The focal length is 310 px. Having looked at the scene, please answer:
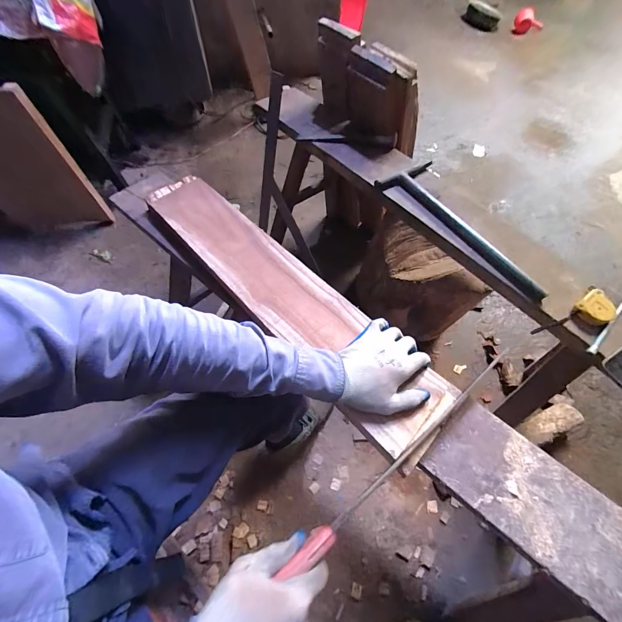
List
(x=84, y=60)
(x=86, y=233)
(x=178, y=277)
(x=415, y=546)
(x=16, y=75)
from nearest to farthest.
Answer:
(x=178, y=277)
(x=415, y=546)
(x=16, y=75)
(x=84, y=60)
(x=86, y=233)

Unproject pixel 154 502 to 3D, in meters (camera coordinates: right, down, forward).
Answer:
(-0.206, 0.252, 0.406)

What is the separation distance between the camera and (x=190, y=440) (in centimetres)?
43.0

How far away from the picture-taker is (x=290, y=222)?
3.508 ft

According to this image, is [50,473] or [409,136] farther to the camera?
[409,136]

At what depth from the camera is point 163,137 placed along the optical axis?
4.820 ft

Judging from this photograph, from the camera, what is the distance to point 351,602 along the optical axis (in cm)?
69.9

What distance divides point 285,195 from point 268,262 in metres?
0.545

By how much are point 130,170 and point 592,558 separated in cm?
183.5

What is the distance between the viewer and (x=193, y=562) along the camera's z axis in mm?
712

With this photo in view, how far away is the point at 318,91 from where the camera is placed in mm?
1791

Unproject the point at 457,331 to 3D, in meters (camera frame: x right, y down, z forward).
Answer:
(0.516, 0.073, 1.088)

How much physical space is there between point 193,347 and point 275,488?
2.087 ft

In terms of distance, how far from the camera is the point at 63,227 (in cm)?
123.3

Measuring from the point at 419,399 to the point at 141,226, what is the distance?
616 millimetres

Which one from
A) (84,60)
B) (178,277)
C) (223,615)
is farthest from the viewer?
(84,60)

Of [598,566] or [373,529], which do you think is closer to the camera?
[598,566]

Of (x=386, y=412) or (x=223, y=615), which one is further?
(x=386, y=412)

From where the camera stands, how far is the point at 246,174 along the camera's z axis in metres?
1.696

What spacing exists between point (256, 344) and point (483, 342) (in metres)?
0.975

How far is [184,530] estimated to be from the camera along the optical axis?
764 millimetres

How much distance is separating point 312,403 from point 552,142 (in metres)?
2.136

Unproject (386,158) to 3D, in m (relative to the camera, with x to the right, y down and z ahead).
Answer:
(0.194, -0.390, 0.790)
